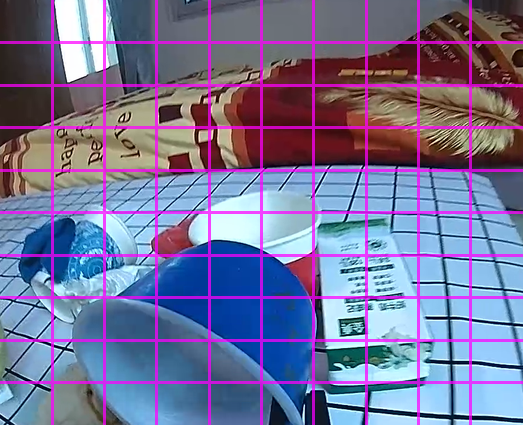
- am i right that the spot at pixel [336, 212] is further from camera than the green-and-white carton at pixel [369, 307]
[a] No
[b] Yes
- b
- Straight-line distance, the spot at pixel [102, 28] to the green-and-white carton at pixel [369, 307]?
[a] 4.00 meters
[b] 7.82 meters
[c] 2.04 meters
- a
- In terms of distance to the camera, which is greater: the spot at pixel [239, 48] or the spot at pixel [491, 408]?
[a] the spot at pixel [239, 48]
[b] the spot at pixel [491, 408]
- a
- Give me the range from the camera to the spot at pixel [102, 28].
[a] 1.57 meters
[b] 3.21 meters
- b
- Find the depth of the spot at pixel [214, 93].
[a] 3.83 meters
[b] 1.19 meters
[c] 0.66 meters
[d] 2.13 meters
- c
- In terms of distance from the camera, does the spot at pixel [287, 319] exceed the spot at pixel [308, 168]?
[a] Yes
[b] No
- b
